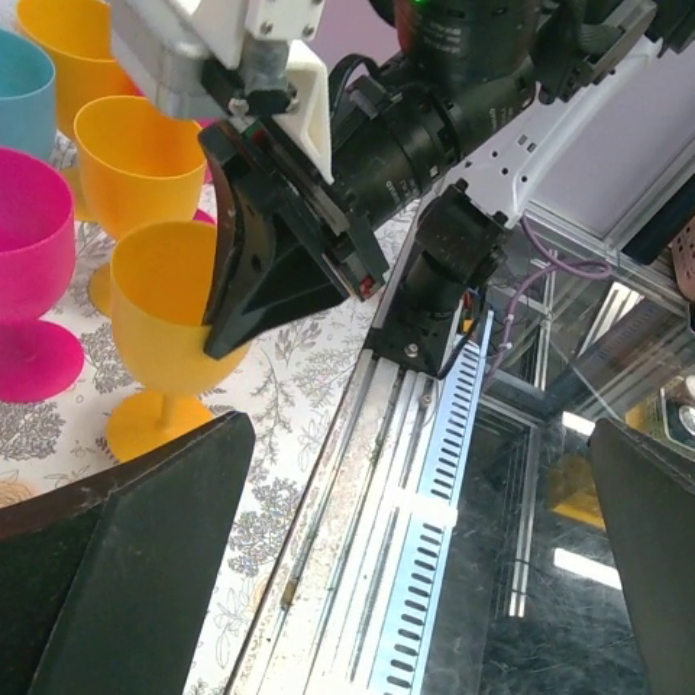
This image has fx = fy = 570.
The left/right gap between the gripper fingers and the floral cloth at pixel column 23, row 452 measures 0.278 metres to the left.
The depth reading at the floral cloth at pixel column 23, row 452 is 0.388 metres.
